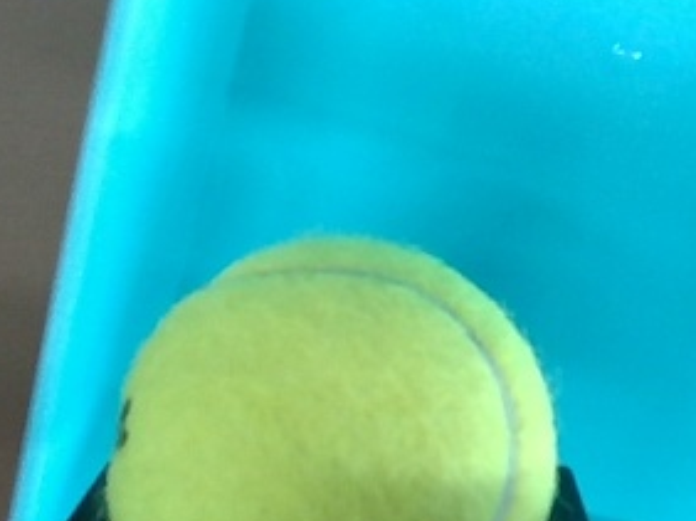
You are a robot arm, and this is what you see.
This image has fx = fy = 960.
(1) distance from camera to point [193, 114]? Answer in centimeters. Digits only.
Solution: 24.7
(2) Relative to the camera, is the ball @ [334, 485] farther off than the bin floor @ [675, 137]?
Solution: nope
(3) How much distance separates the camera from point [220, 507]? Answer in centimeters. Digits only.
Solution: 13.0
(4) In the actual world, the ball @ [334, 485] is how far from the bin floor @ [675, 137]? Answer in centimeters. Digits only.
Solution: 18.8
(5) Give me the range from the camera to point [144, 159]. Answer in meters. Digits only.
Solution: 0.211
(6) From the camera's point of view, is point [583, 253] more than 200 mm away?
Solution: yep
